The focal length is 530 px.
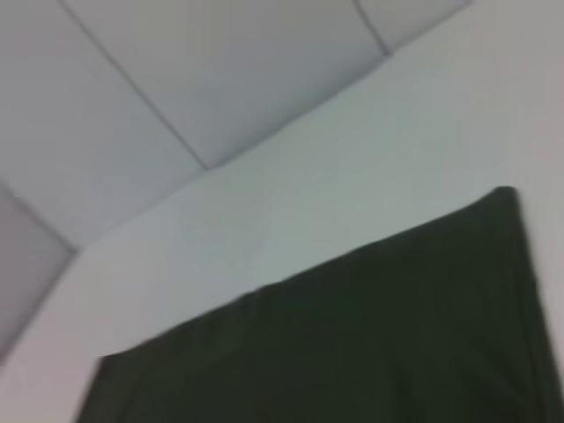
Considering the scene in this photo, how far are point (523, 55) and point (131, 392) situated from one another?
21.84 inches

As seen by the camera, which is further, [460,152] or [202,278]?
[202,278]

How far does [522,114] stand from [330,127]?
0.334m

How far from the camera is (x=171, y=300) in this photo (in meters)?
0.683

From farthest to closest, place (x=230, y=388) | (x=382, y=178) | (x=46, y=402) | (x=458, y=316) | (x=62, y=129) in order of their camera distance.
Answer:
(x=62, y=129)
(x=46, y=402)
(x=382, y=178)
(x=230, y=388)
(x=458, y=316)

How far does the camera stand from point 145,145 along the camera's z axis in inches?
39.82

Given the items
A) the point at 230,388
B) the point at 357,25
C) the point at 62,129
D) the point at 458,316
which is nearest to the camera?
the point at 458,316

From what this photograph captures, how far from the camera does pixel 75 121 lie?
39.26 inches

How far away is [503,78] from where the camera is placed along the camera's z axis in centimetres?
57.8

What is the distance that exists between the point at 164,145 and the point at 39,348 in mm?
409

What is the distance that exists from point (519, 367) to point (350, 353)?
0.128m

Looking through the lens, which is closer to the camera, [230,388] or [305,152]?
[230,388]

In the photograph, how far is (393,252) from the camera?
0.461 m

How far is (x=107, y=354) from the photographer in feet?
2.242

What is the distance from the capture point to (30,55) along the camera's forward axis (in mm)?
927

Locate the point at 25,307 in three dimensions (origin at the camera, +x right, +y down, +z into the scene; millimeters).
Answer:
(-516, 188, 1066)

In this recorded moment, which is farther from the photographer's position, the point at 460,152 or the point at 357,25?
the point at 357,25

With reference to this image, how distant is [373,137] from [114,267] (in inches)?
21.03

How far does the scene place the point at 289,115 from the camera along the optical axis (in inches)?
36.82

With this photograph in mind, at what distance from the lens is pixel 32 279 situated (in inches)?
43.18

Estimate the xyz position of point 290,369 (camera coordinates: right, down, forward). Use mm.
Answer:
(3, 125, 428)

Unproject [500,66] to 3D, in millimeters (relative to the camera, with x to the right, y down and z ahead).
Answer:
(239, -164, 605)

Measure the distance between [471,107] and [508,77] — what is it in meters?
0.050
